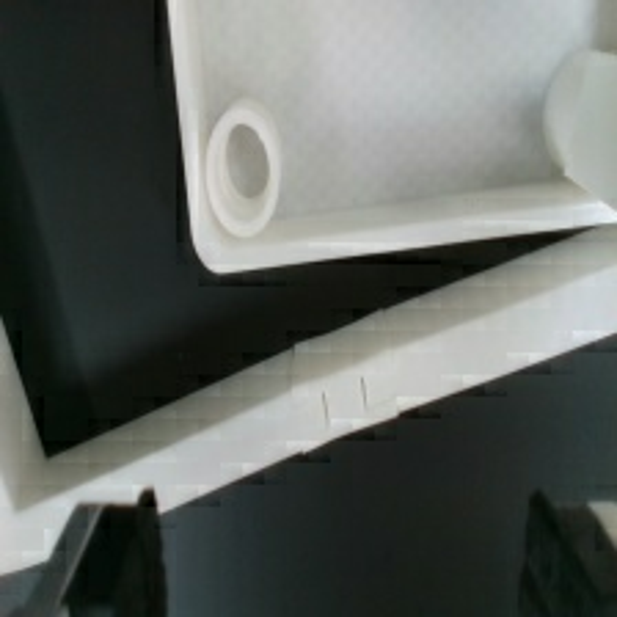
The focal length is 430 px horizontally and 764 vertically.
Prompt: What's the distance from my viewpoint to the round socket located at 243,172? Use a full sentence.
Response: Relative to the camera, the round socket located at 243,172 sits at a depth of 219 mm.

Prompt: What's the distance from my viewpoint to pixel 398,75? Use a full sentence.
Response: Relative to the camera, pixel 398,75 sits at a depth of 214 mm.

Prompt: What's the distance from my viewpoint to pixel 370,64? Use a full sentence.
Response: Relative to the camera, pixel 370,64 sits at a depth of 213 mm.

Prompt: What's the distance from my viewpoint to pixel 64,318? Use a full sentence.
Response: Relative to the camera, pixel 64,318 sits at a depth of 241 mm.

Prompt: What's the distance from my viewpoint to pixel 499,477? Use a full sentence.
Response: Relative to the camera, pixel 499,477 sits at a depth of 265 mm.

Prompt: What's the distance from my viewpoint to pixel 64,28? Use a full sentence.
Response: Relative to the camera, pixel 64,28 sits at a depth of 210 mm.

